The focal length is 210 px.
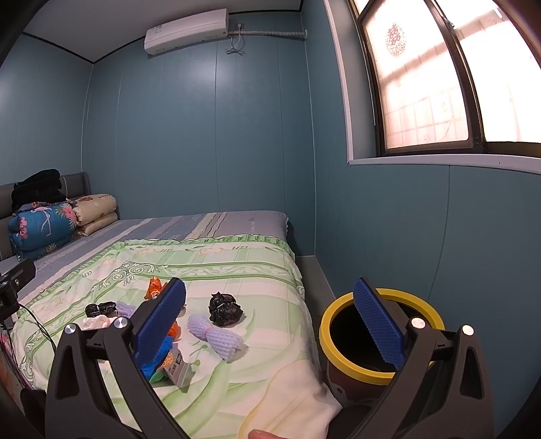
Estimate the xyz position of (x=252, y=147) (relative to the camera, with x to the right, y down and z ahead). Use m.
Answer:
(-0.146, -0.622, 1.734)

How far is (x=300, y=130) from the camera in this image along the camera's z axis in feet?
5.547

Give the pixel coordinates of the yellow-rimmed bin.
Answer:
(342,358)

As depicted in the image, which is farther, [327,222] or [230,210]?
[230,210]

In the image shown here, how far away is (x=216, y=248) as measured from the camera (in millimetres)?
859

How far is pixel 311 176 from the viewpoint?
5.848ft

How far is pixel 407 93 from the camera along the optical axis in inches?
23.68

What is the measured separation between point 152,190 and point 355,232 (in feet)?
6.035

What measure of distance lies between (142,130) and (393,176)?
7.058 ft

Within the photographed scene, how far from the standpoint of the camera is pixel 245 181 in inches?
71.01

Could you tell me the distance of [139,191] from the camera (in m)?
1.825

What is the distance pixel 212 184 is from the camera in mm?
1813

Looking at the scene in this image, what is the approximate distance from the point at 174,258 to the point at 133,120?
1794 millimetres

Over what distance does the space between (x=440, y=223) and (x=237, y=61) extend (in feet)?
6.637

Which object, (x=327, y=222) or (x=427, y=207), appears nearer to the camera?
(x=427, y=207)

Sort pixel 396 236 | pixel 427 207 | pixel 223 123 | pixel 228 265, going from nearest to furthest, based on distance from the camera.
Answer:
pixel 427 207 < pixel 396 236 < pixel 228 265 < pixel 223 123

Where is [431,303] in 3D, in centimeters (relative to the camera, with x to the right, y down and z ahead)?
(41.2, 21.3, 37.4)

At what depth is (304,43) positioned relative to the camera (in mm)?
1464
